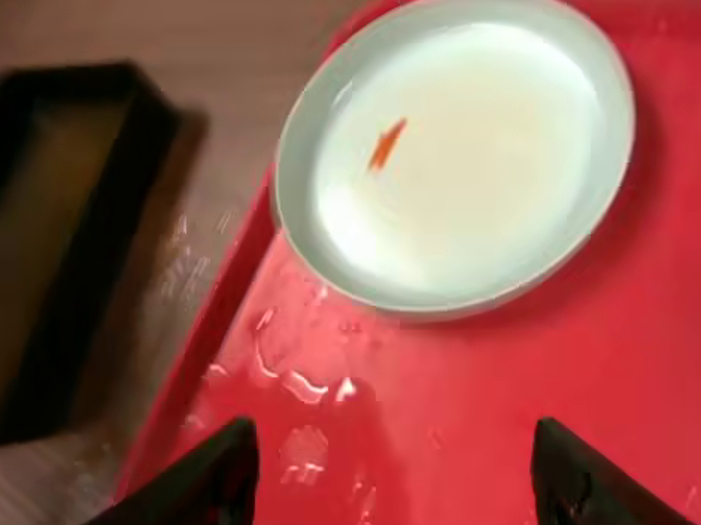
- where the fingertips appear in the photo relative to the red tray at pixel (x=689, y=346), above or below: Below.
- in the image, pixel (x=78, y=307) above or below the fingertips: Above.
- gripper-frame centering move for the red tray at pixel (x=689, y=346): Right 118 mm, then down 41 mm.
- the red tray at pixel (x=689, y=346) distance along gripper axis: 92 mm.
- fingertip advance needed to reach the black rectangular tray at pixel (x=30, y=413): 148 mm.
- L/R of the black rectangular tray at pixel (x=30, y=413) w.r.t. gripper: Left.
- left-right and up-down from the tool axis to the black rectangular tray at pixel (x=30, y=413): Left 218 mm, then down 129 mm.
